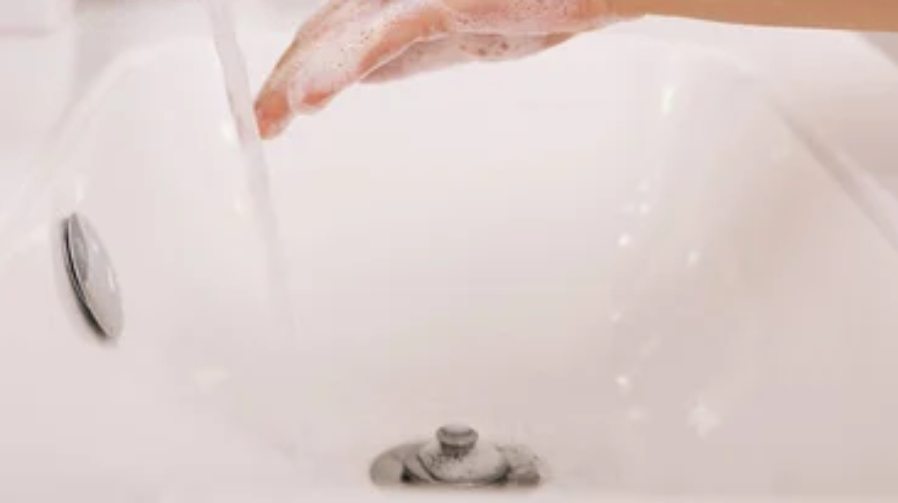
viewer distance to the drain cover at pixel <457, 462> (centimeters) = 85
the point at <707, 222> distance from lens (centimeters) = 98
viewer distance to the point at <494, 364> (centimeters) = 95
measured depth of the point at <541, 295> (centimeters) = 99
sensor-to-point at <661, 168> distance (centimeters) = 104
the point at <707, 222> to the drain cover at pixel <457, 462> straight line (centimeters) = 18
